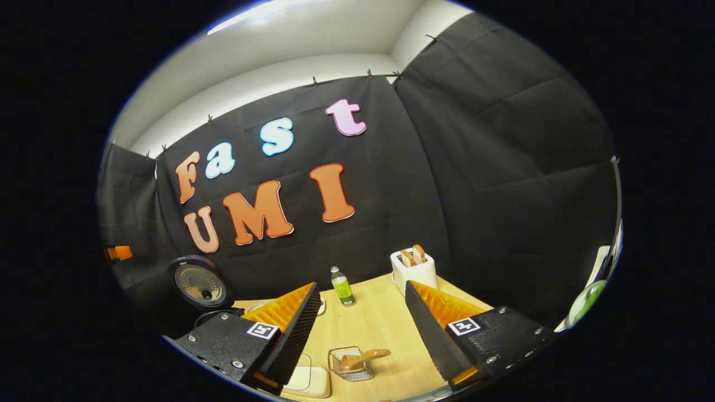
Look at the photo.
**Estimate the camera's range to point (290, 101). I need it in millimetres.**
around 839 millimetres

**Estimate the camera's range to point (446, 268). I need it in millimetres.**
around 890 millimetres

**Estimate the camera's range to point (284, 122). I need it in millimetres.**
around 838 millimetres

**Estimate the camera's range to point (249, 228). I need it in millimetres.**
around 803 millimetres

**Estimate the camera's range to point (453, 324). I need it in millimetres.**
around 66 millimetres

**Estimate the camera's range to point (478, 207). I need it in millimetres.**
around 675 millimetres

